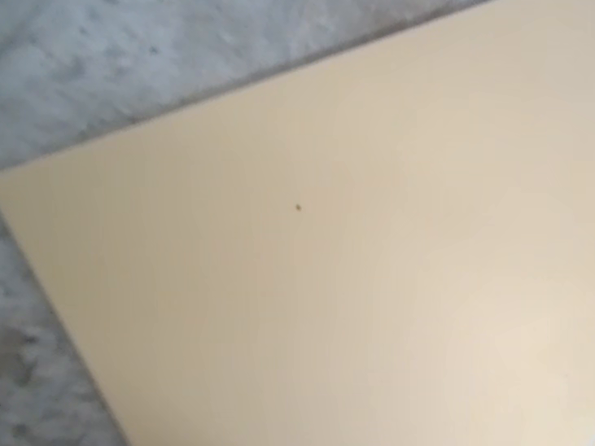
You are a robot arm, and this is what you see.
<question>What distance separates the spot at [89, 76] from the camera? [cm] No need to be exact.</question>
<answer>About 7 centimetres.</answer>
<question>Range to the spot at [368, 228]? [cm] No need to be exact.</question>
<answer>It's roughly 9 centimetres from the lens.</answer>
<question>When you look at this picture and think about how far things are from the camera, which would you say is nearer, the spot at [156, 107] or the spot at [462, 355]?</question>
<answer>That would be the spot at [156, 107].</answer>
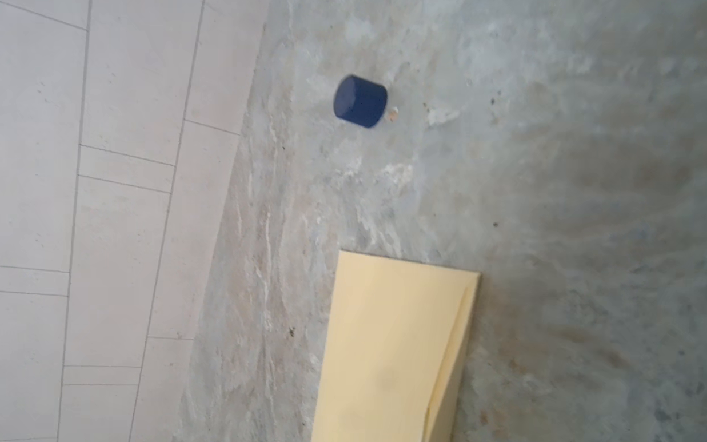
<question>What distance separates the spot at [256, 345] from the camera? [cm] No need to be exact.</question>
<answer>About 37 centimetres.</answer>
<question>Range to the spot at [68, 399]? [cm] No need to be exact.</question>
<answer>It's roughly 53 centimetres from the lens.</answer>
<question>When you look at this picture and think about how far things are from the camera, which would you say is nearer, the spot at [280, 271] or the spot at [409, 420]?</question>
<answer>That would be the spot at [409, 420].</answer>
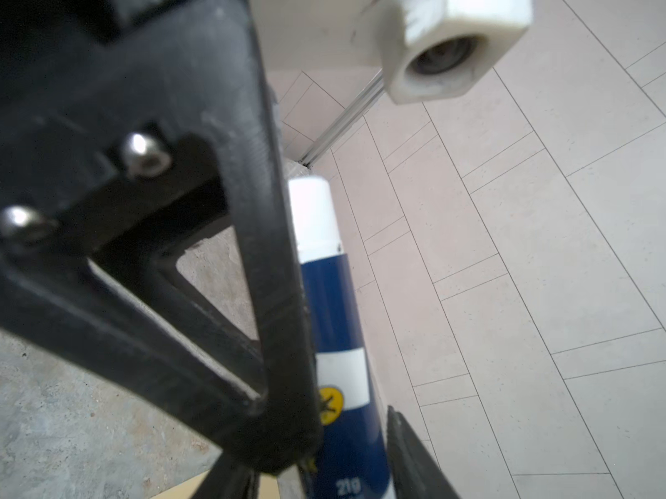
<question>What distance separates the spot at [386, 188] from the camera? [cm] No need to be exact.</question>
<answer>About 70 centimetres.</answer>
<question>Range to the spot at [363, 158]? [cm] No need to be exact.</question>
<answer>It's roughly 76 centimetres from the lens.</answer>
